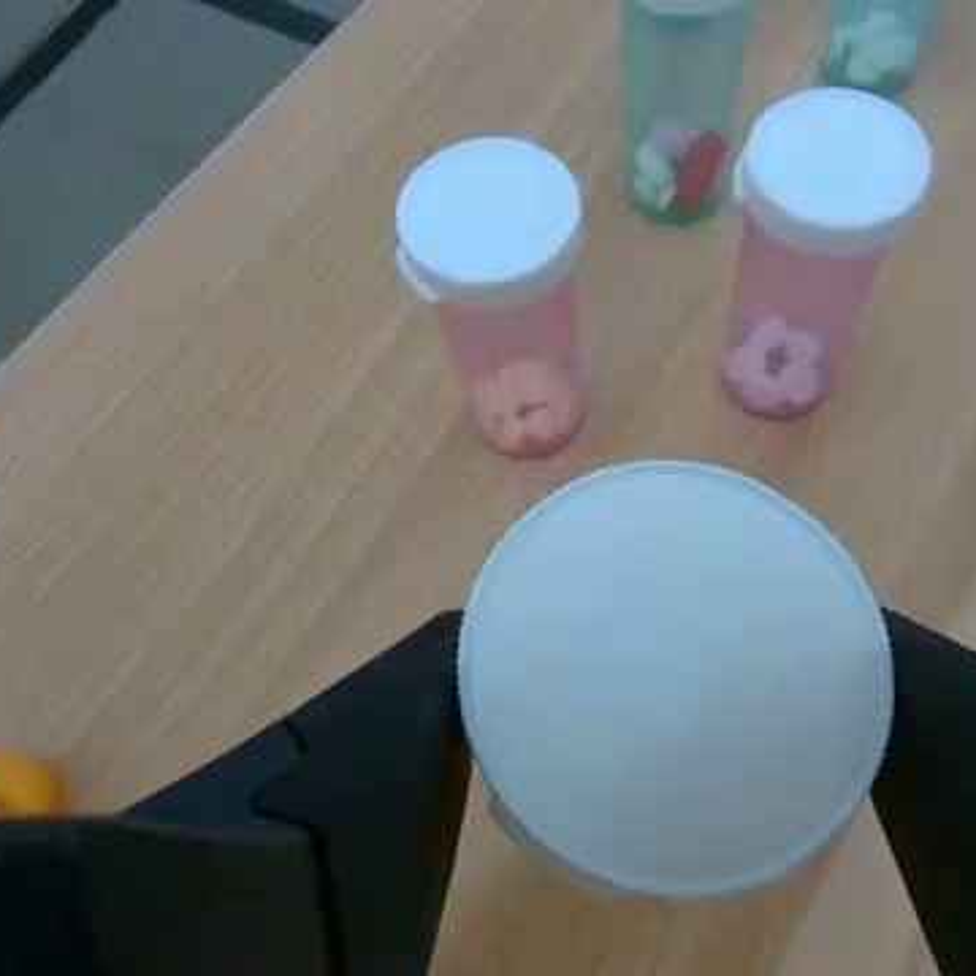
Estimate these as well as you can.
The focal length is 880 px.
> Does reaching the teal bottle at 692,136 with the camera take a longer move than reaching the white cap at 681,676?
Yes.
> Assuming they are the same real size, which would fill more of this camera's frame, the teal bottle at 692,136 or the white cap at 681,676?
The white cap.
> If this photo were flipped top-to-bottom, would the pink bottle at 489,212 appear to the left or right of the teal bottle at 692,136?
Left.
> Drawing a vertical line through the teal bottle at 692,136, how many of the pink bottle at 489,212 and the teal bottle at 692,136 lie strictly to its left in the picture: one or none?
One.
> If detections are sorted by top-left-origin y in ascending order, which comes first, the white cap at 681,676 or the pink bottle at 489,212?
The pink bottle.
